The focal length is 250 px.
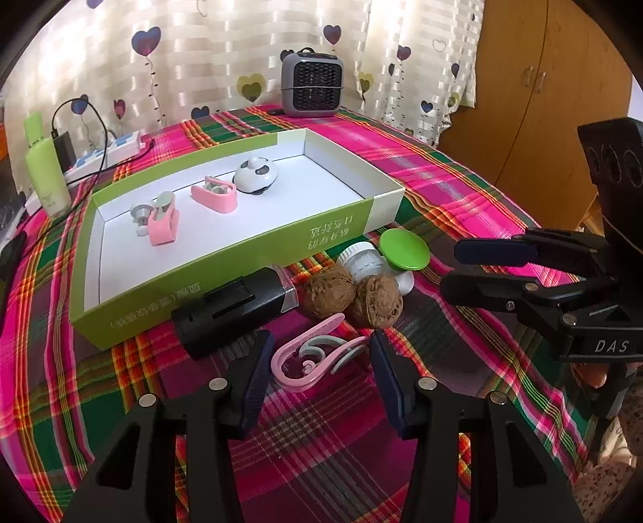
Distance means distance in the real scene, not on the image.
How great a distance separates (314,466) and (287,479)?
0.015 meters

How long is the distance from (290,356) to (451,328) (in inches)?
4.03

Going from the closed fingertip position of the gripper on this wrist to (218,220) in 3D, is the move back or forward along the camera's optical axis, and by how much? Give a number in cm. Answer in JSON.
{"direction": "forward", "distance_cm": 5.2}

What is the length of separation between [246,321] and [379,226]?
13.0 centimetres

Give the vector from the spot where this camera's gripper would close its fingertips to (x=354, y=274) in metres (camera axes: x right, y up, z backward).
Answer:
(0.018, 0.034, -0.006)

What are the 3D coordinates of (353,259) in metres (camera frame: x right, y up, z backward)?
(0.018, 0.008, -0.140)

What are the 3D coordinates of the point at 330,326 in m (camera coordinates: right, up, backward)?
(0.004, -0.026, -0.122)

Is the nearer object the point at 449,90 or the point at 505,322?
the point at 505,322

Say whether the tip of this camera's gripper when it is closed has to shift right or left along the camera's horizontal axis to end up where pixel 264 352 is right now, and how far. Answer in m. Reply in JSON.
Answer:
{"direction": "left", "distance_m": 0.024}

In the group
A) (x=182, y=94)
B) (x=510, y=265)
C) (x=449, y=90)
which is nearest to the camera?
(x=510, y=265)

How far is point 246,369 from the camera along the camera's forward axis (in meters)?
0.085

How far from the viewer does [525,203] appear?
71.5 centimetres

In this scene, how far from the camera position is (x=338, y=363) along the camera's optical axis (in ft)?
0.378

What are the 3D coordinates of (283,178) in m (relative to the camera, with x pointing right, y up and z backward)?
(-0.038, 0.093, -0.230)

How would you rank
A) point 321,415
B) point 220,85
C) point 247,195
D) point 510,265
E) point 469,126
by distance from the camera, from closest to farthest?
1. point 321,415
2. point 510,265
3. point 247,195
4. point 220,85
5. point 469,126

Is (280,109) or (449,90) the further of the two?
(449,90)

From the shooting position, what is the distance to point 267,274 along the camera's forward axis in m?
0.129

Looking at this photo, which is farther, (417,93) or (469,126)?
(469,126)

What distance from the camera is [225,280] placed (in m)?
0.131

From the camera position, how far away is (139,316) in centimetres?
10.6

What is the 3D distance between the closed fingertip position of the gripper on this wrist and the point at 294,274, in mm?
46

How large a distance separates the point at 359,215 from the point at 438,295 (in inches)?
3.05

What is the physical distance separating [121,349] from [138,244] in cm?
9.0

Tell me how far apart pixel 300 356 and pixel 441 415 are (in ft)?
0.244

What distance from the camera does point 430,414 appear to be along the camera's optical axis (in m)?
0.061

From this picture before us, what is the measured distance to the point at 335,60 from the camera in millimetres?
323

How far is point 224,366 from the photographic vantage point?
0.374 feet
